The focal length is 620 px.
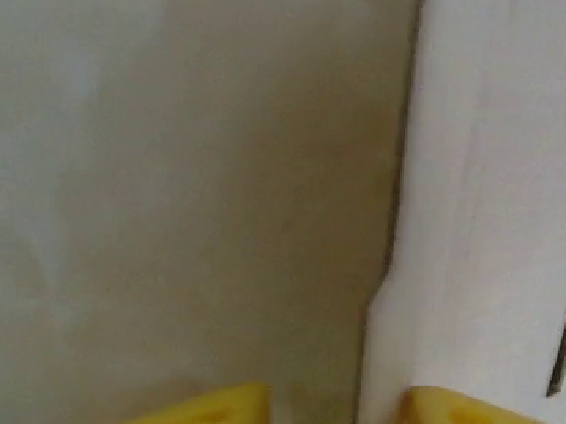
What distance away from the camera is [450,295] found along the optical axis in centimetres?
11.7

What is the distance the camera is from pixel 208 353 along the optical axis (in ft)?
0.332

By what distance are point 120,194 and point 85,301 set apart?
1.6cm

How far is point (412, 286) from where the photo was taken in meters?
0.114

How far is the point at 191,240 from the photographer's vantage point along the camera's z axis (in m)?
0.096

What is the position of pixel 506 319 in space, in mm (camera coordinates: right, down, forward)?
(46, 22, 125)

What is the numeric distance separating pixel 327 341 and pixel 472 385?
0.116 feet

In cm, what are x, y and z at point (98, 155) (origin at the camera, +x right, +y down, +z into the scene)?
(-2.5, -0.8, 8.7)

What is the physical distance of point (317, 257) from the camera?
0.108 meters

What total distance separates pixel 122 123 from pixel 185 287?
27 millimetres

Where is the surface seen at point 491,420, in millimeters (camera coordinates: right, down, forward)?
(26, 26, 78)

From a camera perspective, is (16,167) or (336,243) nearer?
(16,167)

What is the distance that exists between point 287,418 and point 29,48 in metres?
0.073

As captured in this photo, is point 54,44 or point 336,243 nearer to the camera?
point 54,44

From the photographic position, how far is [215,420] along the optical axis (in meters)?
0.082

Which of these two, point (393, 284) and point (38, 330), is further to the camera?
point (393, 284)

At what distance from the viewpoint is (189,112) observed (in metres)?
0.092

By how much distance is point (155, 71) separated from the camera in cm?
8.8

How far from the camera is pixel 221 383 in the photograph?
103mm

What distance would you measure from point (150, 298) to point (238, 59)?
3.8 cm
